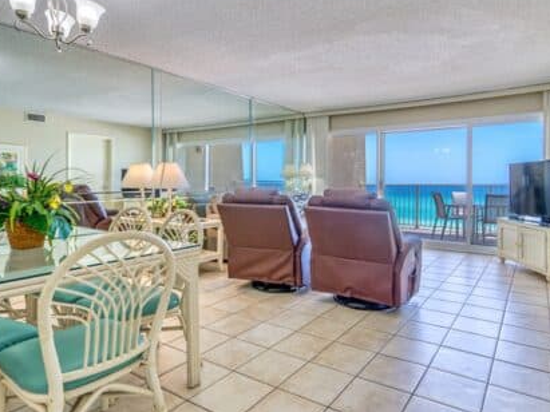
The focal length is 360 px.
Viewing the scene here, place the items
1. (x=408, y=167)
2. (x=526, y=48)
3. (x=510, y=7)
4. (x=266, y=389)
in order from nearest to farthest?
(x=266, y=389)
(x=510, y=7)
(x=526, y=48)
(x=408, y=167)

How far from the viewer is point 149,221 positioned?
2.54 meters

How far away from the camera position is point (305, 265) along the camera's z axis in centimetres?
349

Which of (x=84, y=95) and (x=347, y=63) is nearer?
(x=347, y=63)

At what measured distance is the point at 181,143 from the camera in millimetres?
5873

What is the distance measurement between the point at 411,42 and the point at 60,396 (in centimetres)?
347

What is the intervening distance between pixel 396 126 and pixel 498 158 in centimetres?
165

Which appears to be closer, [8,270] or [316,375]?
[8,270]

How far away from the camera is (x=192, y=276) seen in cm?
199

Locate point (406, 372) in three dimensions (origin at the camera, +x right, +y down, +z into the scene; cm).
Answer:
(75, 94, 202)

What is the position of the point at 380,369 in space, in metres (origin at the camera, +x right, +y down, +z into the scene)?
(0.62, 0.94, 2.07)

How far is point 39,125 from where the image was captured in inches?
165

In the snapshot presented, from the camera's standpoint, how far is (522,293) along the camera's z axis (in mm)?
3281

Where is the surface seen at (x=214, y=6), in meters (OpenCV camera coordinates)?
(-0.44, -1.50, 2.73)

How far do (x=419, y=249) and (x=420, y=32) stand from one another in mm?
1887

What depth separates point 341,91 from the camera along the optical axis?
5.17 m

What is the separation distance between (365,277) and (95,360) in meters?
2.06

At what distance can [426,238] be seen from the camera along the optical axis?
6.05 meters

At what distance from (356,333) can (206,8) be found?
8.71 feet

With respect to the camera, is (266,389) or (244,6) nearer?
(266,389)

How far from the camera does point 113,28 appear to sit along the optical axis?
329 centimetres

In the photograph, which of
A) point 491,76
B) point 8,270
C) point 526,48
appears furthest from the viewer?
point 491,76

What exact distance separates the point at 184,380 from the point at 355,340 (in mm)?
1102
